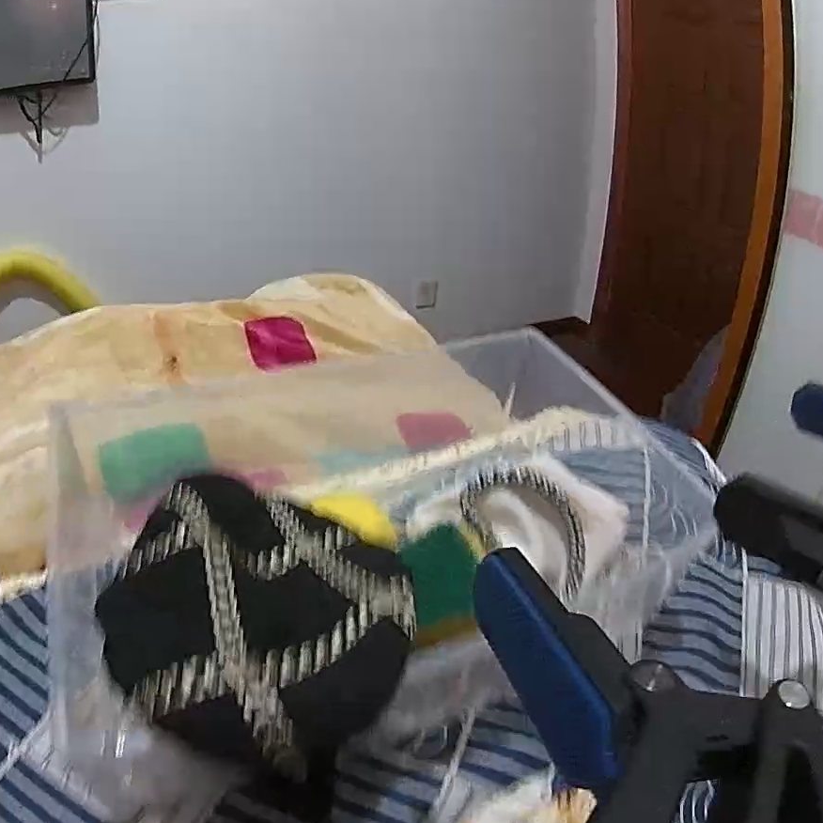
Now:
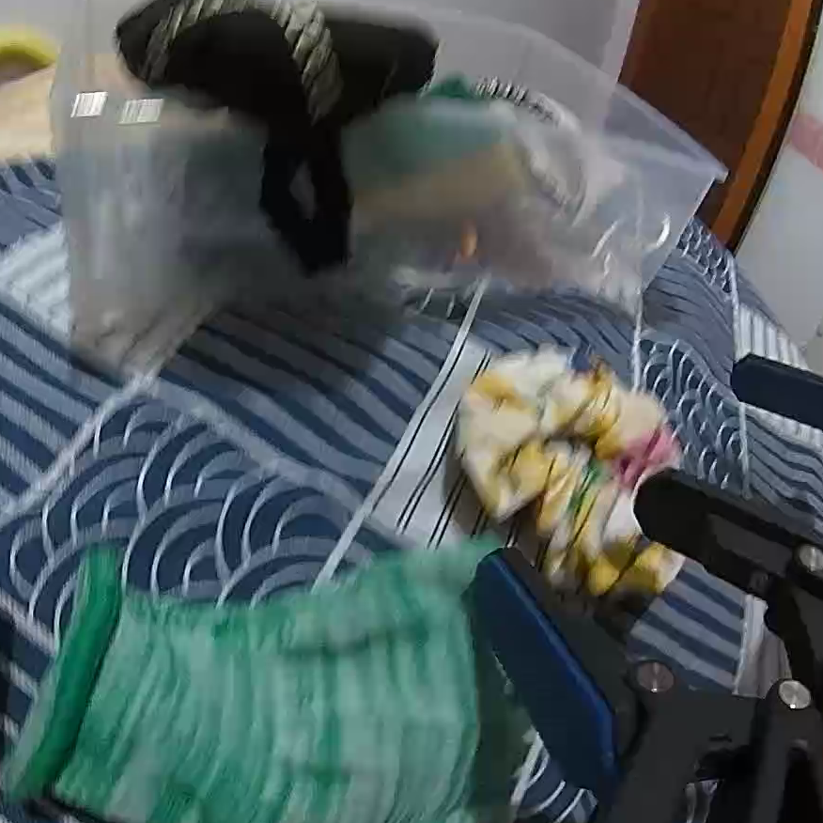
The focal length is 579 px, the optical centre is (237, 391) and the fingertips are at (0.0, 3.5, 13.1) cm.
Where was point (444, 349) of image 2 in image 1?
[433, 792]
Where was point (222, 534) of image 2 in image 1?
out of view
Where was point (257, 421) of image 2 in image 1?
out of view
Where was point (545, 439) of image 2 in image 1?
out of view
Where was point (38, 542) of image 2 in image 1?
out of view
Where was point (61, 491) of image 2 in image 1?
out of view
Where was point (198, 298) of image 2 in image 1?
[214, 786]
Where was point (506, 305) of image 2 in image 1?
[499, 718]
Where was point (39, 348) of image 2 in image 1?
out of view
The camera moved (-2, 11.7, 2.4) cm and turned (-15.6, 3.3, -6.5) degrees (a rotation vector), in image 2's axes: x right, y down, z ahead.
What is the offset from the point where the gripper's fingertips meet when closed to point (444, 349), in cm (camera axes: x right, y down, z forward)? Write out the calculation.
Same point in image 1: (433, 792)
Lens distortion: too large to triangulate
Depth ≈ 18.0 cm
Right of the camera ≈ 6.8 cm
Down from the camera ≈ -1.4 cm
Offset = (right, down, depth) - fingertips = (6.8, -1.4, 18.0) - (0.0, 3.5, 13.1) = (6.8, -4.9, 4.9) cm
Between the fingers? no
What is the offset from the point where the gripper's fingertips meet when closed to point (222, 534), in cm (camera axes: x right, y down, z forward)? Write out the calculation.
Same point in image 1: out of view, so can't triangulate
Depth ≈ 14.0 cm
Right of the camera = (x - centre x) × depth / focal length = (222 - 237) × 14.0 / 579 = -0.4 cm
Down from the camera = (y - centre y) × depth / focal length = (534 - 391) × 14.0 / 579 = 3.5 cm
Offset = (right, down, depth) - fingertips = (-0.4, 3.5, 14.0) - (0.0, 3.5, 13.1) = (-0.4, 0.0, 0.9) cm
Between the fingers? maybe
